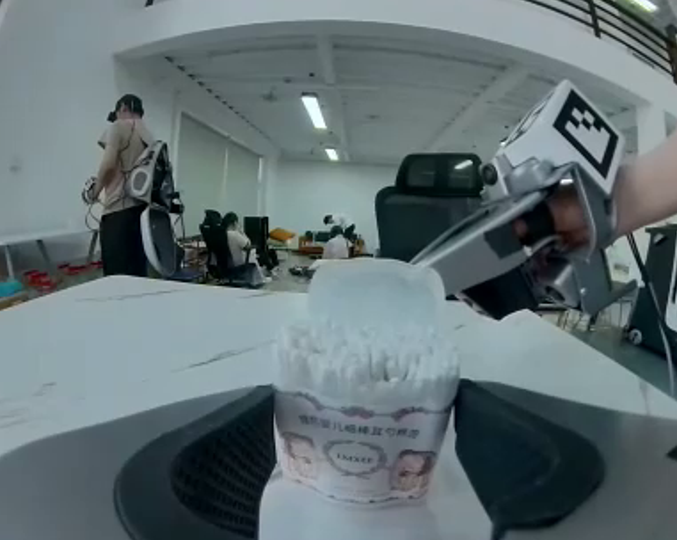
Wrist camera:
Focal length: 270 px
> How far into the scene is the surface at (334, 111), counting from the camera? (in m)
3.511m, roughly.
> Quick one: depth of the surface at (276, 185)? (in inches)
About 193.0in.
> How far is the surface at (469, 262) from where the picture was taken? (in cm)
Roughly 14.9cm.
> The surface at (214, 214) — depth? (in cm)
The surface at (214, 214) sits about 295.1cm away.
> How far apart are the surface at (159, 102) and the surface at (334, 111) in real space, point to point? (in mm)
Around 2280mm.
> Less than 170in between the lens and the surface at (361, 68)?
yes
